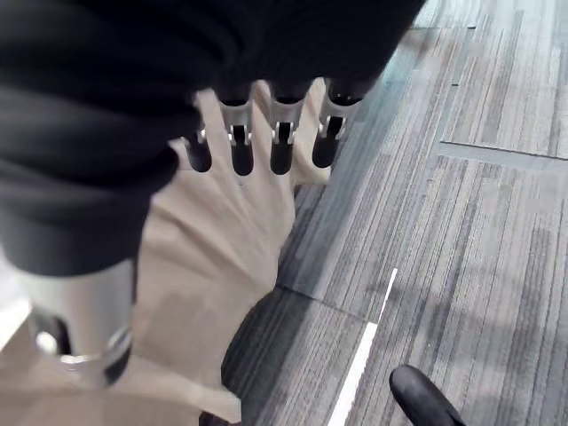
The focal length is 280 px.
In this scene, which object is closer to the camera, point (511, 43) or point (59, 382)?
point (59, 382)

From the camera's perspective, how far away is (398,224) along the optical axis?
0.64m

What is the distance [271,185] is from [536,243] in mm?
552

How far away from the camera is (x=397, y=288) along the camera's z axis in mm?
580

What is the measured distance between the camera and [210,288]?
0.33m

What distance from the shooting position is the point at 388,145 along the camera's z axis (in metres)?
0.74

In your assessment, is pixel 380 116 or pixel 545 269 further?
pixel 380 116

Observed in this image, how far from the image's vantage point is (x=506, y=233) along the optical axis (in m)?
0.57

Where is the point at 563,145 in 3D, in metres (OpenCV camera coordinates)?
(0.644, -0.189, 0.621)

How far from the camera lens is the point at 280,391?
21.63 inches

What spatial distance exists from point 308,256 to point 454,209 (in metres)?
0.34

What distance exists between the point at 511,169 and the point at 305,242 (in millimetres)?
493

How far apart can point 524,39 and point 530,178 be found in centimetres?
48.4

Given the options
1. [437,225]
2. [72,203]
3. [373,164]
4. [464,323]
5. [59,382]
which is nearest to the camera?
[72,203]

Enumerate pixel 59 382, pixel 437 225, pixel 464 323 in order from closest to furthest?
1. pixel 59 382
2. pixel 464 323
3. pixel 437 225

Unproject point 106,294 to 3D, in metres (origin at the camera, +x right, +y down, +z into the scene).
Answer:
(-0.039, 0.015, 0.064)

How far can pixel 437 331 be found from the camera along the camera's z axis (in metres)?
0.53

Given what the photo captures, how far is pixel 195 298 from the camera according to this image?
1.036ft

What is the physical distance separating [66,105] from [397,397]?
1.866ft

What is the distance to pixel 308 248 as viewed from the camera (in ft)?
2.19

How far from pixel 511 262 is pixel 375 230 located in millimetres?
260

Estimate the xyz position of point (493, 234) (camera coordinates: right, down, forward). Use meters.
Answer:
(0.448, 0.012, 0.579)

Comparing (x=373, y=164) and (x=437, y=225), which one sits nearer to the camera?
(x=437, y=225)
